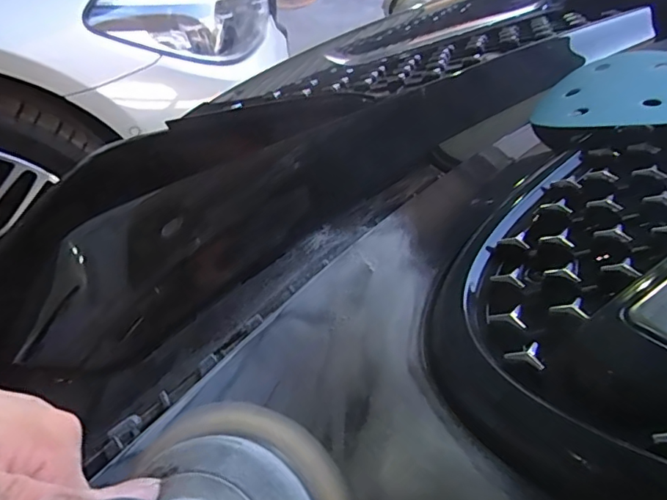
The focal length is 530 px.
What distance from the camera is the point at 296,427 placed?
0.243 meters

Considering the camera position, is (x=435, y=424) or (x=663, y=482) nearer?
(x=663, y=482)

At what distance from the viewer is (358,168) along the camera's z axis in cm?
36.6

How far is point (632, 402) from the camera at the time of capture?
17.9cm

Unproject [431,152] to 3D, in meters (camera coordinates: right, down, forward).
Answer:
(0.068, -0.067, 0.358)

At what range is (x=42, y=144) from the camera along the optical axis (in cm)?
91.4

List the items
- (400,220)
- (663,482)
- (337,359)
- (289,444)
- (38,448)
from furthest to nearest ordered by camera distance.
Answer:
1. (400,220)
2. (337,359)
3. (289,444)
4. (38,448)
5. (663,482)

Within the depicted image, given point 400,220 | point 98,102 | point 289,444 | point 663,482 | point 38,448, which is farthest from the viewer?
point 98,102

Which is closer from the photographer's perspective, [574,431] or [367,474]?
[574,431]

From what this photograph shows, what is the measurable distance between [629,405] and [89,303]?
16.48 inches

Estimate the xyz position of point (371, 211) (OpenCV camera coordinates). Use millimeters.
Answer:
(25, -25, 345)

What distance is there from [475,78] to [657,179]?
177 mm

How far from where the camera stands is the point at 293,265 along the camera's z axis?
338 millimetres

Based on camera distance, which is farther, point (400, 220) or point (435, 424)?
point (400, 220)

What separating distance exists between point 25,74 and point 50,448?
808mm

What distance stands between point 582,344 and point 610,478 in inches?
1.90

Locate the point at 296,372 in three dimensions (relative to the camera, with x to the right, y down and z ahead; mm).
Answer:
(-19, 64, 279)

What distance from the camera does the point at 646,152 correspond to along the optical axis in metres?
0.274

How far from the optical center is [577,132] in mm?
303

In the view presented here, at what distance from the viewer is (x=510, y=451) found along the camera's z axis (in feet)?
0.627

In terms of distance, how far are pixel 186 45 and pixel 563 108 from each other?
83.5cm

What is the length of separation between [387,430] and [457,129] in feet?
0.730

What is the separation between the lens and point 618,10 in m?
0.444
